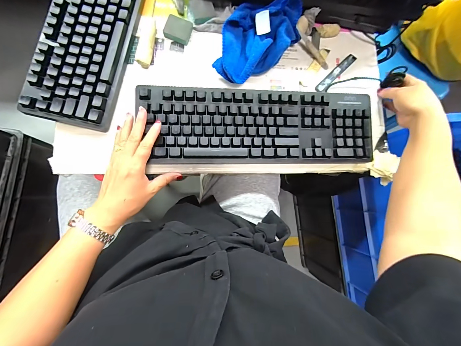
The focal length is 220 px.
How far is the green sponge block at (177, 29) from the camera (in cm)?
41.3
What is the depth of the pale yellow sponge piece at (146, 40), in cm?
40.3
